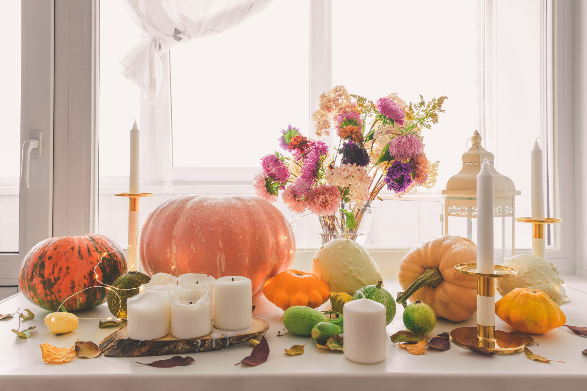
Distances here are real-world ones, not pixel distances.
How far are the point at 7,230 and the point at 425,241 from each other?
4.85 ft

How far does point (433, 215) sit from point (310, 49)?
0.86 meters

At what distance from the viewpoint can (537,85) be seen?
1.37m

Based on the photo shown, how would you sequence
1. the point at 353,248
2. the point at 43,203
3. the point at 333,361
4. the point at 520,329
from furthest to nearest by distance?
the point at 43,203 → the point at 353,248 → the point at 520,329 → the point at 333,361

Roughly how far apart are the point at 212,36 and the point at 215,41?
0.08 ft

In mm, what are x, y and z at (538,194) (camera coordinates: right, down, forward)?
(682, -4, 920)

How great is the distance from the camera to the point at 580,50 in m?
1.30

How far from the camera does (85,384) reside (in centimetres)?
52

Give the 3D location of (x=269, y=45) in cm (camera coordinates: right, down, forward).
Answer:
(-10, -62, 137)

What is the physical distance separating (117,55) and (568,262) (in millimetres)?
1999

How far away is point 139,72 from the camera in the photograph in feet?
3.92

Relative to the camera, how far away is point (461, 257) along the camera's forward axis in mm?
737

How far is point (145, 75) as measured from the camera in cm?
120

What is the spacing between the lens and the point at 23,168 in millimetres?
1172

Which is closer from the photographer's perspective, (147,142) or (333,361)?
(333,361)

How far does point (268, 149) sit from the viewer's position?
138 cm

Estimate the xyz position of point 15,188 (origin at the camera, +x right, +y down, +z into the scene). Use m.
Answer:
(-1.06, -0.03, 1.26)

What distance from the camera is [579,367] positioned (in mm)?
551

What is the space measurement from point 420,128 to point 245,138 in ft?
2.34

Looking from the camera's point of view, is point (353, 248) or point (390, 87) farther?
point (390, 87)

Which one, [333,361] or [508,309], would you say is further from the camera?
[508,309]

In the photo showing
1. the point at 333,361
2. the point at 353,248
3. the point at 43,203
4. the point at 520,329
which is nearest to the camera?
the point at 333,361

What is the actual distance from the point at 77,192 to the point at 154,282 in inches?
30.7
